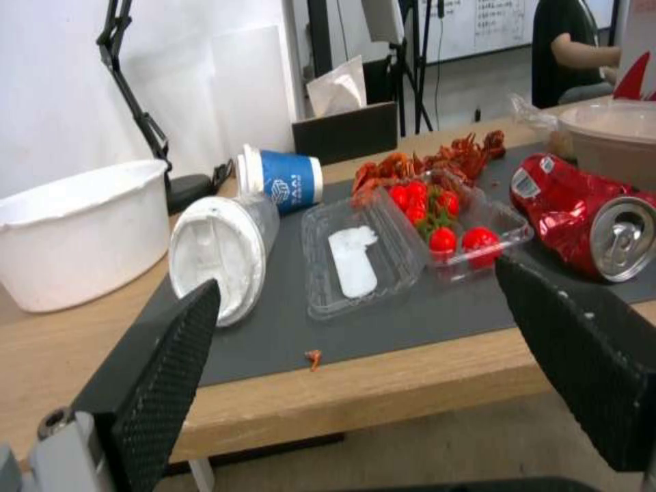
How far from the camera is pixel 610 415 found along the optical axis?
2.92 inches

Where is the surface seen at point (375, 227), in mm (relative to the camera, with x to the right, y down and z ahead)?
(59, -19, 405)

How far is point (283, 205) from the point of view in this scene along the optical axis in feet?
1.656

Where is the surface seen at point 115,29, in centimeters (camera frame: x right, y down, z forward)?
(-40.7, -31.8, 63.5)

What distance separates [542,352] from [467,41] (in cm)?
268.3

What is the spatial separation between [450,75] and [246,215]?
8.800 ft

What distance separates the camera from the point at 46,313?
397 millimetres

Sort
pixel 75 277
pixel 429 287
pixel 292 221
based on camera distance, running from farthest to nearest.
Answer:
pixel 292 221, pixel 75 277, pixel 429 287

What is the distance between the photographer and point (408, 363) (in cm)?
24.1

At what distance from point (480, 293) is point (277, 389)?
182 millimetres

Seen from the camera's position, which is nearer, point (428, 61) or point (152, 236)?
point (152, 236)

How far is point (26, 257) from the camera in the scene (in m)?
0.359

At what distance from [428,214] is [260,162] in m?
0.247

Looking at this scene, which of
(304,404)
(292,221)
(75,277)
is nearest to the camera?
(304,404)

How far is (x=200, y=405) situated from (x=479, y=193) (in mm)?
324

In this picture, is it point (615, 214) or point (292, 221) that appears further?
point (292, 221)

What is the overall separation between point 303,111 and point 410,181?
473 mm

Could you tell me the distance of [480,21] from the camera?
2309 millimetres

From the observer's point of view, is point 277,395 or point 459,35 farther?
point 459,35

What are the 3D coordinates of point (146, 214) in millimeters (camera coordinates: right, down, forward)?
(-233, -34, 428)

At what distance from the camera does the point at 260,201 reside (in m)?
0.378

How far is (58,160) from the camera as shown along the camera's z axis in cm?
79.9

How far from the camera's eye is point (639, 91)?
51.9cm
